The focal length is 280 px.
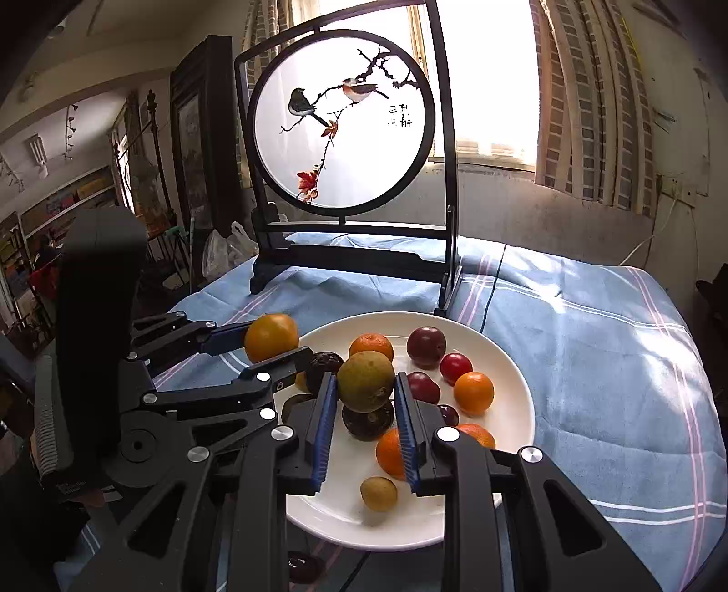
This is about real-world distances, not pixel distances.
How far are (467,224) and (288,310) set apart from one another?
836mm

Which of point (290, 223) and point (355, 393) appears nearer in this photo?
point (355, 393)

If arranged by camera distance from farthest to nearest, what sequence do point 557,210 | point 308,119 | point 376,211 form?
point 376,211, point 557,210, point 308,119

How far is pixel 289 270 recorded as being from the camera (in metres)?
0.552

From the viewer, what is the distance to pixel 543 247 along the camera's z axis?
2.870ft

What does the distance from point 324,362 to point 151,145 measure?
2416 mm

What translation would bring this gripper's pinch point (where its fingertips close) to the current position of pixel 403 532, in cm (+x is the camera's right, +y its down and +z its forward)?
(2.4, 11.3, 1.5)

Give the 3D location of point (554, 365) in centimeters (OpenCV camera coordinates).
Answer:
(22.0, 6.5, 26.8)

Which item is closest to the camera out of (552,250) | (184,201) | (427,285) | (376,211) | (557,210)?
(427,285)

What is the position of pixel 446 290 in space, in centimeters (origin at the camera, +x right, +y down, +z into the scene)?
(10.4, -2.6, 35.2)

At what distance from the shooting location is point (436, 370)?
283mm

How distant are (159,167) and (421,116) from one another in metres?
2.213

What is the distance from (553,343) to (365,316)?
0.243 metres

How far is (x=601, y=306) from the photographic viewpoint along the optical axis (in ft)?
1.092

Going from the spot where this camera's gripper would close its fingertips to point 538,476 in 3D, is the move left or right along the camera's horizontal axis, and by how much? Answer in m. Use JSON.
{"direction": "right", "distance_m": 0.044}

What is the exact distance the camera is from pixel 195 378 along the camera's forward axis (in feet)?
0.981

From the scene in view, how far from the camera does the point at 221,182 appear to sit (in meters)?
1.288

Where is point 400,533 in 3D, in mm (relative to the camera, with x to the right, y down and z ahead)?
(23, 149, 143)

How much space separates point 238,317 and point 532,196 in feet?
3.203

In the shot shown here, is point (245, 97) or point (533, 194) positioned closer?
point (245, 97)

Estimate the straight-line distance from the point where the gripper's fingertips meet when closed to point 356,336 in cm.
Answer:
19.6

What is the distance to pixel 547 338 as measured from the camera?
12.01 inches

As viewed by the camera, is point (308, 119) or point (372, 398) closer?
point (372, 398)

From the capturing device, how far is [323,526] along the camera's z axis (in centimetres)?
14.6

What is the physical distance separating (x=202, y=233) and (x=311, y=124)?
1.493 meters

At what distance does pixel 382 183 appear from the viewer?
36.4cm

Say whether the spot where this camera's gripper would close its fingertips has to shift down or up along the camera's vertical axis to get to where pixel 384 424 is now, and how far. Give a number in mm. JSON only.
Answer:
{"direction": "down", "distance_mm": 58}
